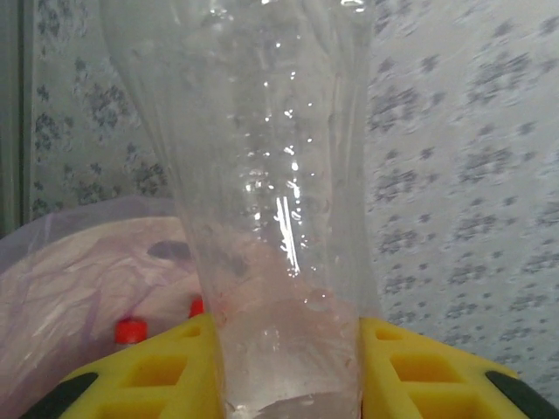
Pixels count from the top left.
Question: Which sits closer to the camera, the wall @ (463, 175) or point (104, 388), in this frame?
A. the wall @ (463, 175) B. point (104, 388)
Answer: B

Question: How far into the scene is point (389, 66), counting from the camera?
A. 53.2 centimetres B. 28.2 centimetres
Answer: B

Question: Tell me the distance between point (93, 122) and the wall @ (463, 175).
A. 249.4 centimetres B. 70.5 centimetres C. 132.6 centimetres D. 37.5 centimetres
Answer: D

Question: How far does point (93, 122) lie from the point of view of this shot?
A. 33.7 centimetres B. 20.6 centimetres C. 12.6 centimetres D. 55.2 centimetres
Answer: A

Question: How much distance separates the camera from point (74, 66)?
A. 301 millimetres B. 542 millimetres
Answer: A

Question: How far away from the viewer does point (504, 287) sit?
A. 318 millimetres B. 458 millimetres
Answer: B

